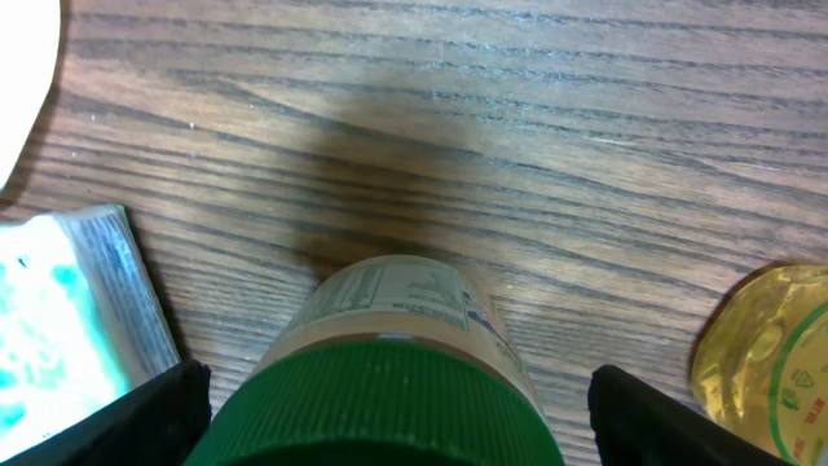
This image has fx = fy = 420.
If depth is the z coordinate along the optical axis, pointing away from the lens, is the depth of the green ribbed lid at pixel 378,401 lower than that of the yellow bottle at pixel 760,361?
yes
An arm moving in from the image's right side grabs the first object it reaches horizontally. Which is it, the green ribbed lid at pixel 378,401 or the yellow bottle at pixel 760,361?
the yellow bottle
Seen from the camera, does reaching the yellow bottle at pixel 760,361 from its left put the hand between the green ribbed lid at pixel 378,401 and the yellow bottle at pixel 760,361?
yes
